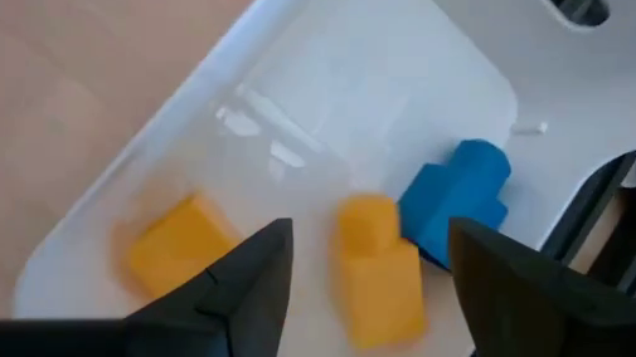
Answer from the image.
What two moves in the plane normal to the approach direction would put the TCP in line with the white bin at x=340, y=49? Reply in plain English.
=> In the plane at right angles to the fingers, the tool must move to align with the white bin at x=340, y=49 by 0.2 in left and 1.5 in up.
If the hand keeps moving straight where it points, how far until the fingertips are level with the white bin at x=340, y=49? Reply in plain English.
=> The remaining forward travel before the fingers are even with the white bin at x=340, y=49 is 4.1 in.
